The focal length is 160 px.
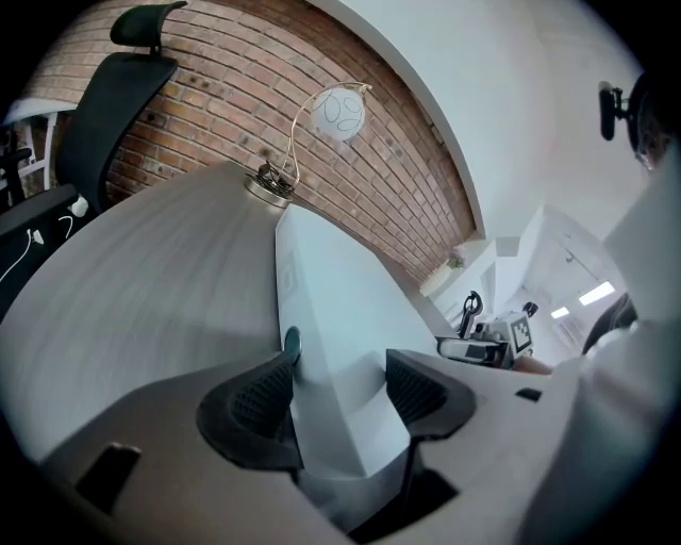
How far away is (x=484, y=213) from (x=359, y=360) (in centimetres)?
136.1

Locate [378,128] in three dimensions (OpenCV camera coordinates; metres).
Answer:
(0.163, -0.621, 0.544)

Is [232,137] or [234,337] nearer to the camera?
[234,337]

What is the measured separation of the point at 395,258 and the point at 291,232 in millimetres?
1039

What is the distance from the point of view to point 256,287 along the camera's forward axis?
0.17 metres

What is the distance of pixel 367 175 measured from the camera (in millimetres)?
676

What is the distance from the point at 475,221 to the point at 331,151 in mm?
1215

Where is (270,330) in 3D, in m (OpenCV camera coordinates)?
(-0.067, 0.056, 0.143)

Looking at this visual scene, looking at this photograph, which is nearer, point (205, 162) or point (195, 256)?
point (195, 256)

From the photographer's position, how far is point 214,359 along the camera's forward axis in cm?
9.1

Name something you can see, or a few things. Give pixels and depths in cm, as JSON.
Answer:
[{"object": "small teal disc", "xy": [291, 341], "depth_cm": 10.3}]

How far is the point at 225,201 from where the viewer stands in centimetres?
25.5

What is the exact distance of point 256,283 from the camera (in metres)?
0.17

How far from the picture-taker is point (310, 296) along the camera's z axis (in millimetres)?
109

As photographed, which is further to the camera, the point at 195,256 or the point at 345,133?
the point at 345,133

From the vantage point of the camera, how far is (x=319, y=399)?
0.239 feet

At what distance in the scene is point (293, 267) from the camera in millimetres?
133

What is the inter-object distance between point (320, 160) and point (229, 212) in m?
0.50
